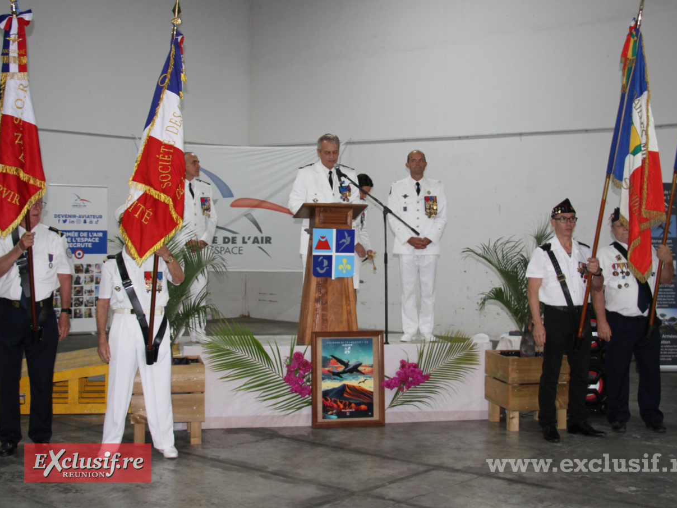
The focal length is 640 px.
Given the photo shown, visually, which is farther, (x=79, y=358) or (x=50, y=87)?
(x=50, y=87)

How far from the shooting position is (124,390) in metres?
4.10

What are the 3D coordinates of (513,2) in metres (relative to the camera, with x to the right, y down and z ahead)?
(2.51, -3.60, 9.16)

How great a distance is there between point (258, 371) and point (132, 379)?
1.29 metres

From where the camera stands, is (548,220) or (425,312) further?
(548,220)

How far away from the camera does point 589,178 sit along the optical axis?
8666 millimetres

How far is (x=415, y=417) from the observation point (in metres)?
5.43

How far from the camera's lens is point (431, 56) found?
975 centimetres

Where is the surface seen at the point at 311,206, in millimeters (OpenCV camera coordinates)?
(-217, -385, 5182)

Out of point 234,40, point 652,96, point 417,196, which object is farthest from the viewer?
point 234,40

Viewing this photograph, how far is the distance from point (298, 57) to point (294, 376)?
720 cm

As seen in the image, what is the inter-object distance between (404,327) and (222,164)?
4.59 metres

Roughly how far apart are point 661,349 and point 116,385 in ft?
20.6

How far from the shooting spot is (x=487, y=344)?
20.3 feet

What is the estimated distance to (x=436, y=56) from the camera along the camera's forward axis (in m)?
9.71

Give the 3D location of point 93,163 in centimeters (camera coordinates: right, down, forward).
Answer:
(-374, -138, 985)

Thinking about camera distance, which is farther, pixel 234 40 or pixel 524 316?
pixel 234 40

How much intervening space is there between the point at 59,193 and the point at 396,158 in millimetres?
4938

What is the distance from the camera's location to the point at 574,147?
28.7 ft

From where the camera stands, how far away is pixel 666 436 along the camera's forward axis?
4.88 metres

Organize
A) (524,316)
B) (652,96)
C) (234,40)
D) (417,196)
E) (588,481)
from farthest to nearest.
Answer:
(234,40) > (652,96) > (417,196) > (524,316) > (588,481)

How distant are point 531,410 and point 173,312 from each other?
302 cm

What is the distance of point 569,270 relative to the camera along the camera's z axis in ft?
15.6
